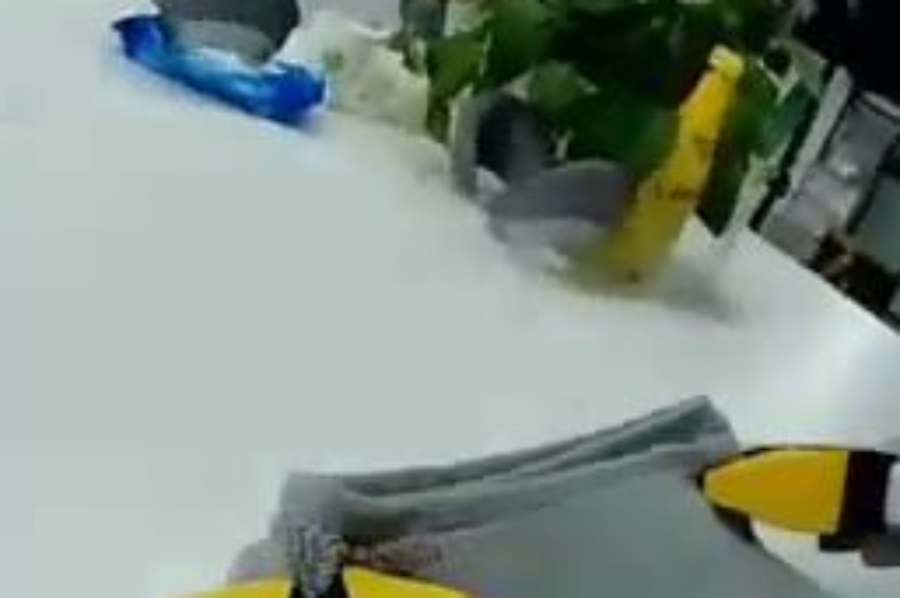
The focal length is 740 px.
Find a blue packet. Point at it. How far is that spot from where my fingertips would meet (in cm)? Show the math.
Where the fingertips would meet: at (329, 524), depth ≈ 12.4 cm
Blue packet: at (281, 89), depth ≈ 56.4 cm
Ahead = object depth - fingertip depth = 56.4 - 12.4 = 44.0 cm
Right of the fingertips ≈ -4.6 cm
Down from the fingertips ≈ -16.6 cm
Total distance = √(ahead² + right² + down²) = √(44.0² + (-4.6)² + (-16.6)²) = 47.3 cm
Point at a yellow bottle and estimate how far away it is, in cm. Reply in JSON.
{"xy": [632, 253], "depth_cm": 57.4}
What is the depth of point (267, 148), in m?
0.495
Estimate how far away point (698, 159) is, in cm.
55.1
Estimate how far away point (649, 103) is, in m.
0.545
